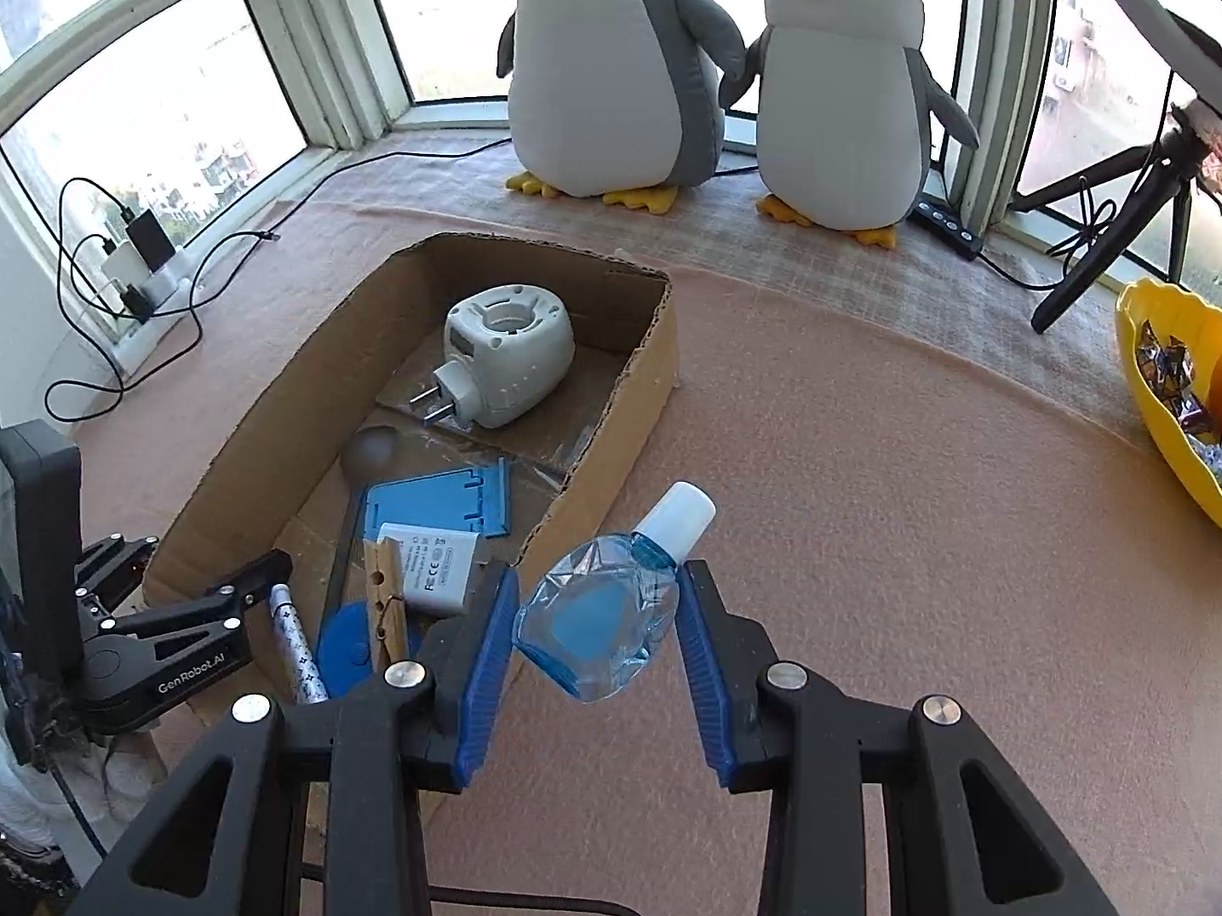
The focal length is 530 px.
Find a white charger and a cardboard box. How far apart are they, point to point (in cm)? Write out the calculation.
White charger: pixel (508, 338), depth ≈ 22.1 cm
Cardboard box: pixel (272, 488), depth ≈ 24.3 cm
Difference across the image ≈ 15.1 cm
Depth difference = 24.3 - 22.1 = 2.2 cm
Total distance = √(difference across the image² + depth difference²) = √(15.1² + 2.2²) = 15.3 cm
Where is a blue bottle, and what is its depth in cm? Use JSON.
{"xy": [603, 611], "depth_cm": 10.9}
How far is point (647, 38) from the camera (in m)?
0.275
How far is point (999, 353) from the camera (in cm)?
25.1
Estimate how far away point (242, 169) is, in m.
0.508
